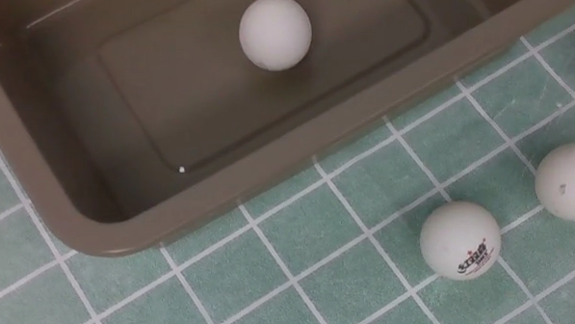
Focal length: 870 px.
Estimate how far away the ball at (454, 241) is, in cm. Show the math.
Physical size ≈ 3.9 cm
Edge pixels: (420, 241), (500, 241)
Size in pixels = 500 − 420 = 80 px
Depth = focal length × physical size / size in pixels = 870 × 3.9 / 80 = 42.4 cm
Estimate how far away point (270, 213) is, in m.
0.469
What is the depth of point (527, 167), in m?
0.476
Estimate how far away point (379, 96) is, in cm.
38.9
